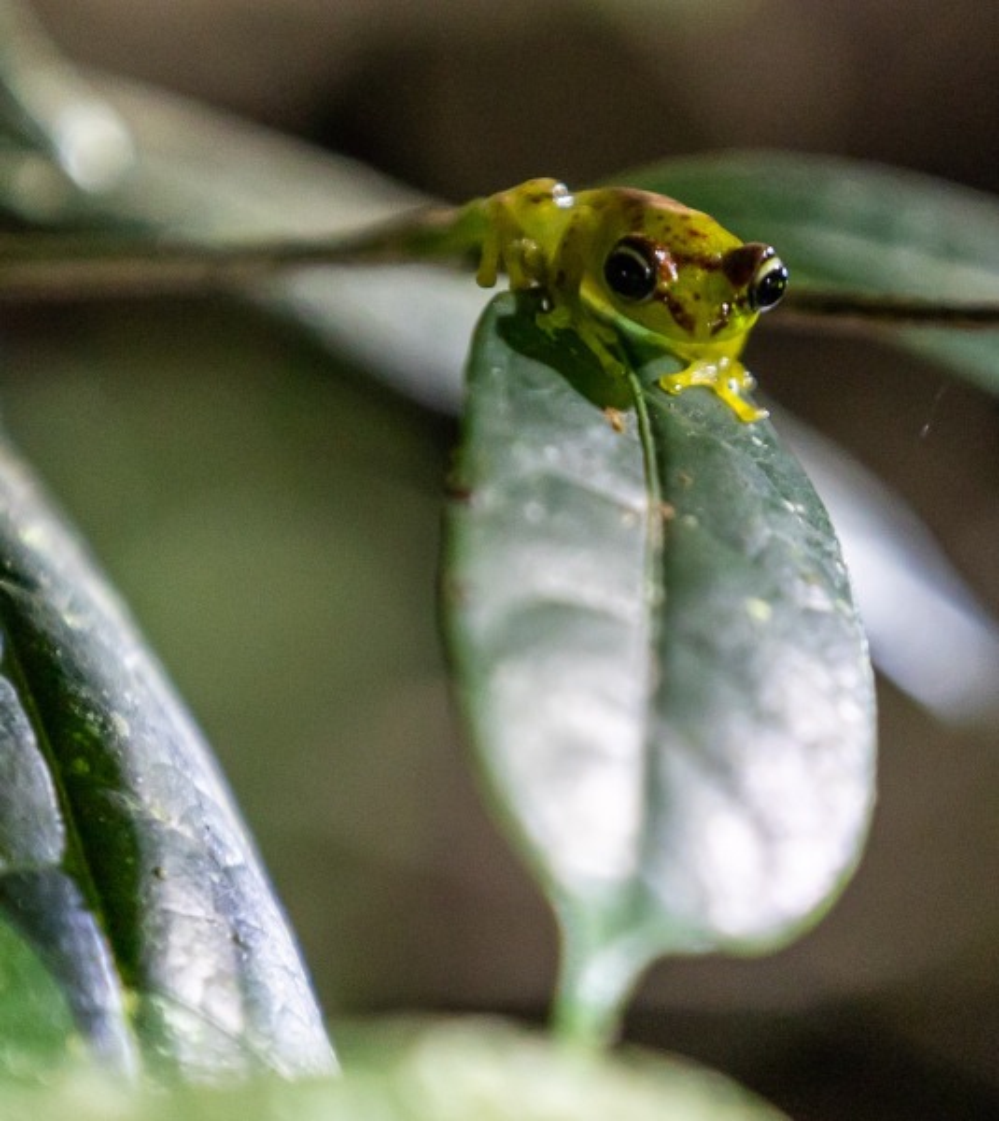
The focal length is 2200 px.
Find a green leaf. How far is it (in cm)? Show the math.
Position in the image: (652, 662)
Endpoints: (529, 309), (731, 948)
Apparent size = √((731 − 529)² + (948 − 309)²) = 670 px
Actual size ≈ 4.2 cm
Distance = focal length × actual size / apparent size = 2200 × 4.2 / 670 = 13.8 cm
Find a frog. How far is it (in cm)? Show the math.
Position in the image: (633, 279)
Endpoints: (465, 204), (749, 327)
Apparent size = √((749 − 465)² + (327 − 204)²) = 309 px
Actual size ≈ 2.5 cm
Distance = focal length × actual size / apparent size = 2200 × 2.5 / 309 = 17.8 cm
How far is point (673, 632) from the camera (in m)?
0.143
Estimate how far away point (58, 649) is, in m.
0.168
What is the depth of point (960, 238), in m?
0.234
